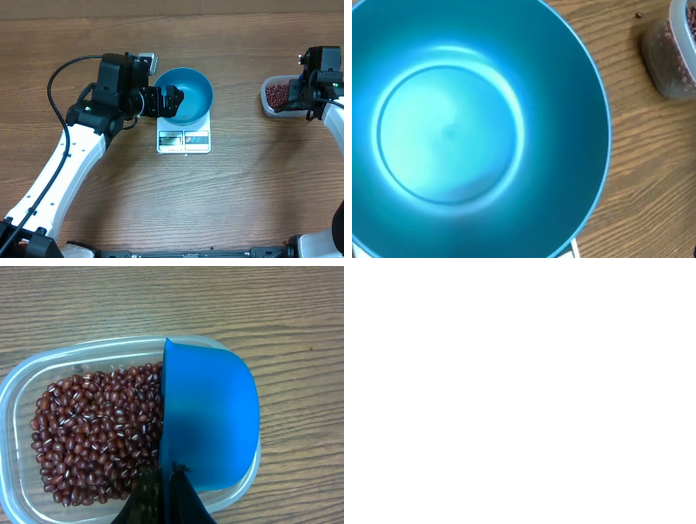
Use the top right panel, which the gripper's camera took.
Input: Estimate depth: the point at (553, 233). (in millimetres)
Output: 221 mm.
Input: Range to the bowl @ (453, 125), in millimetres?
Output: The depth is 258 mm.
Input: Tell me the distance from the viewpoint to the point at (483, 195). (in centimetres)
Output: Roughly 25.9 cm.
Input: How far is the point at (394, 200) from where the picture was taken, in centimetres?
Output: About 22.9 cm.
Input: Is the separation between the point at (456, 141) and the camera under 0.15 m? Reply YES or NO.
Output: NO
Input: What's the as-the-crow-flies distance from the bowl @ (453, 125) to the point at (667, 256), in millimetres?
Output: About 249 mm, straight-line.
